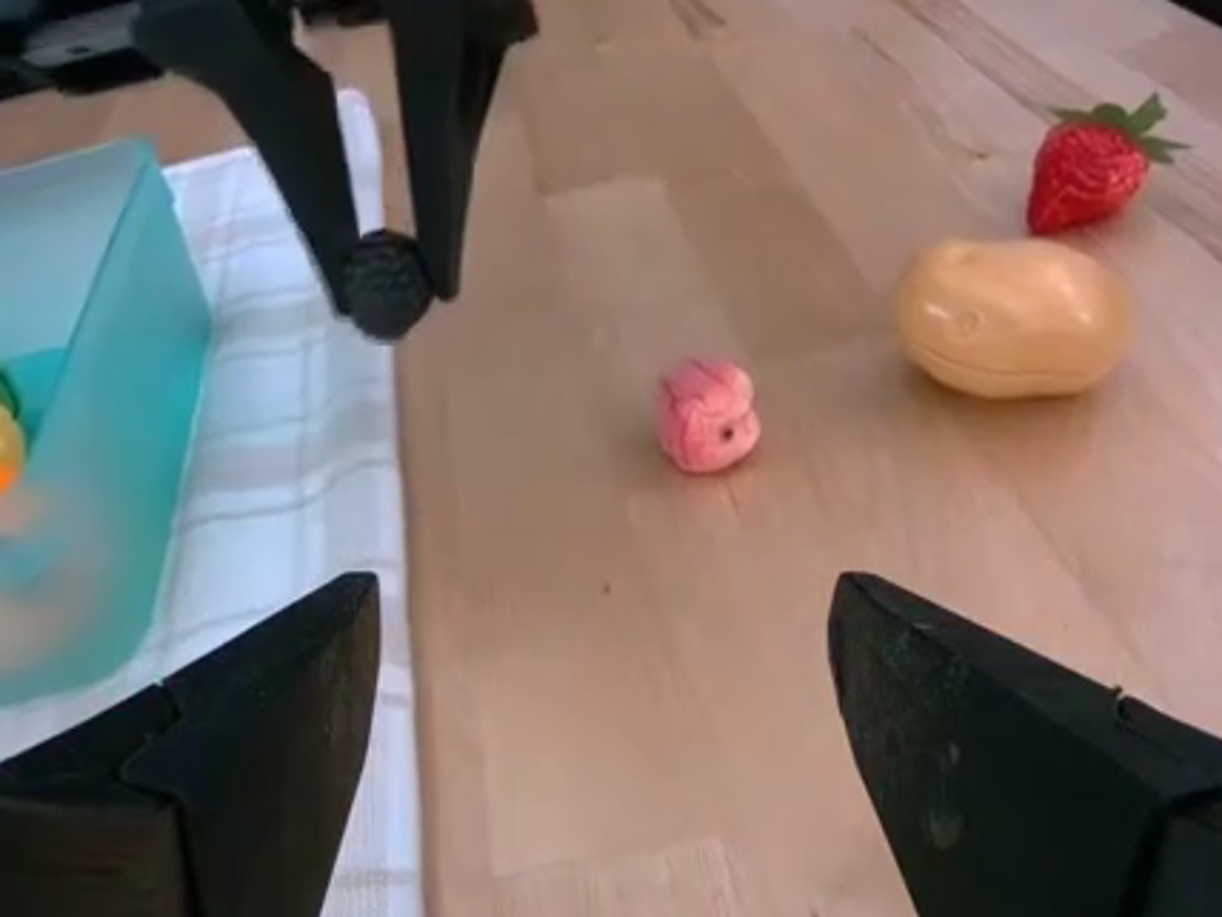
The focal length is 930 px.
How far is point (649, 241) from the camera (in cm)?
33.6
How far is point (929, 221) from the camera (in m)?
0.311
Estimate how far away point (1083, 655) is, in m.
0.193
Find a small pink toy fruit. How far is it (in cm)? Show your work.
Location: (706, 418)
Edge pixels: (710, 361), (710, 472)
Size in pixels = 472 - 361 = 111 px
Physical size ~ 3.0 cm
Depth = focal length * physical size / size in pixels = 930 * 3.0 / 111 = 25.1 cm
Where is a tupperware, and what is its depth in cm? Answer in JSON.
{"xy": [21, 267], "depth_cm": 33.9}
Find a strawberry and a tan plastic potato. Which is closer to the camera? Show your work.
Strawberry: at (1100, 149), depth ~ 27.6 cm
Tan plastic potato: at (1017, 321), depth ~ 22.6 cm
Depths: 22.6 < 27.6
Answer: tan plastic potato
